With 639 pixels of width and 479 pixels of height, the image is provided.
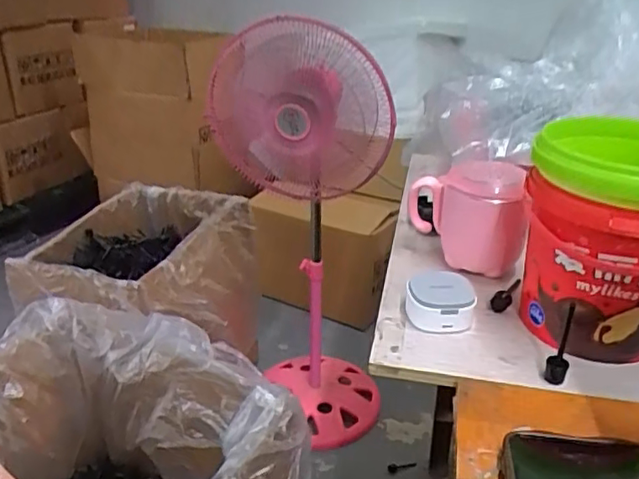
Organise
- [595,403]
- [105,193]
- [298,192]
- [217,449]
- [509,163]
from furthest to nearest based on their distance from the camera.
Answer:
[105,193] → [298,192] → [217,449] → [509,163] → [595,403]

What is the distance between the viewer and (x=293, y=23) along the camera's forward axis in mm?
1009

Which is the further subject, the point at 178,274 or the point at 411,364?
the point at 178,274

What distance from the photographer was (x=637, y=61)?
24.39 inches

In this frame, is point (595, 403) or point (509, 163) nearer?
point (595, 403)

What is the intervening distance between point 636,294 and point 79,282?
0.943 metres

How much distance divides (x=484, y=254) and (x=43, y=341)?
0.691 metres

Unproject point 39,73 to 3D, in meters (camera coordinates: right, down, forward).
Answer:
(-1.064, -0.633, 2.254)

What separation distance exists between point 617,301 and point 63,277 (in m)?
0.956

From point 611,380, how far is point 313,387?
3.370ft

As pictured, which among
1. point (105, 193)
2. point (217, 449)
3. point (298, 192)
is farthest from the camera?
point (105, 193)

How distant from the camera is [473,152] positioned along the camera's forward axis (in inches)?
22.34

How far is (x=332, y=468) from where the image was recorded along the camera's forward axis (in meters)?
1.235

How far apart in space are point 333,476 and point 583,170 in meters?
1.001

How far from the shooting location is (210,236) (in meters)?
1.291

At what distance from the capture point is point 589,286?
416 mm

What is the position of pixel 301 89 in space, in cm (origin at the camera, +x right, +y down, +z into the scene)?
(-3.2, -26.3, 103.5)

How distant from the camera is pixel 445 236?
0.561 m

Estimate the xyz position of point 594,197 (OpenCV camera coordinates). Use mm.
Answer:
(180, -27, 387)

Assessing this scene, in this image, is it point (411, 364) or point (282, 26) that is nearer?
point (411, 364)

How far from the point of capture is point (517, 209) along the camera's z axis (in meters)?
0.508

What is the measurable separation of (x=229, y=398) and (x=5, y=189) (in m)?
1.767

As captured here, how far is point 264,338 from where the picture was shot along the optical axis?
1.596m
